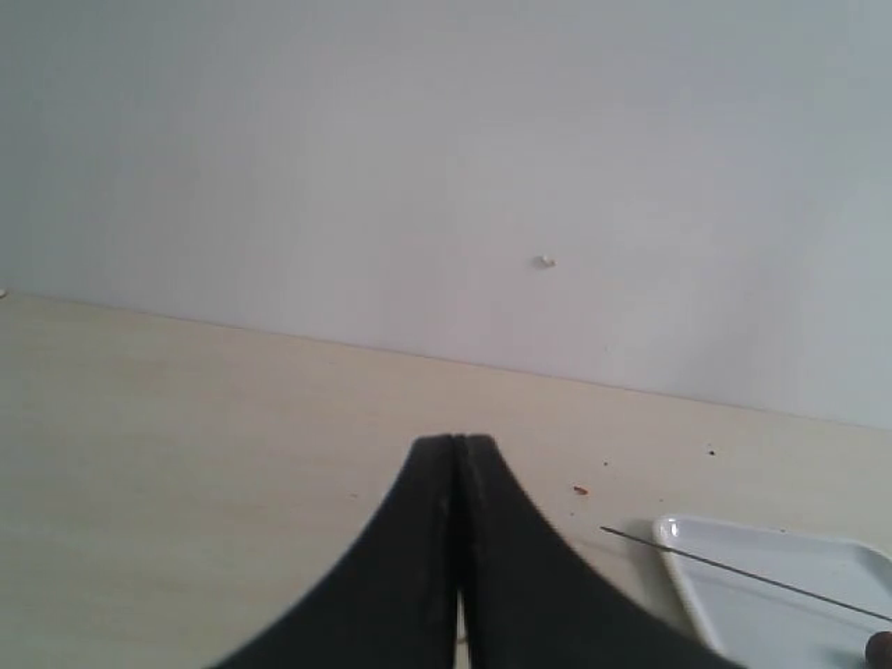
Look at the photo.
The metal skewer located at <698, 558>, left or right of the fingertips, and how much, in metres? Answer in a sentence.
The left/right gap between the gripper fingers and the metal skewer located at <698, 558> measures 0.178 metres right.
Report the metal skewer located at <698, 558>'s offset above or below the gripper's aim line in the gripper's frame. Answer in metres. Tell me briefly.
The gripper should go 0.267 metres down.
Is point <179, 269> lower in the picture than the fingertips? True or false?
False.
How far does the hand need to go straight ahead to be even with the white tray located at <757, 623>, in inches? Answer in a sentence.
Depth-wise, along the approach, the white tray located at <757, 623> lies in front of the fingers by 9.3 inches.
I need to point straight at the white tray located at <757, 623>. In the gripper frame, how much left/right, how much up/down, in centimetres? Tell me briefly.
You'd move 19.5 centimetres right and 26.9 centimetres down.
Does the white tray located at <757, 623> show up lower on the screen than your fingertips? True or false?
True.
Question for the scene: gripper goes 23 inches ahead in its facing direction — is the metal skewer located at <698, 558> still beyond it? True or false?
false
